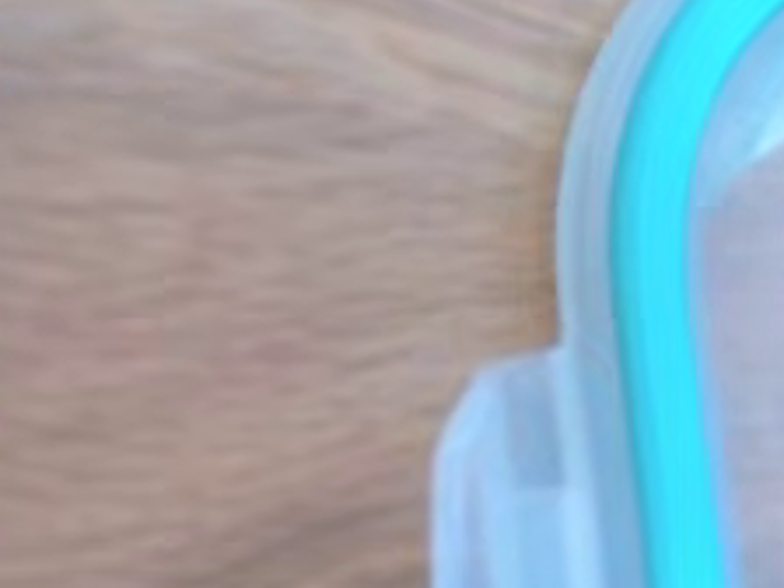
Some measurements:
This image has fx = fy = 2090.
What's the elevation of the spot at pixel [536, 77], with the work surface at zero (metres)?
Its height is 0.000 m.
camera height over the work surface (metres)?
It's 0.170 m up.
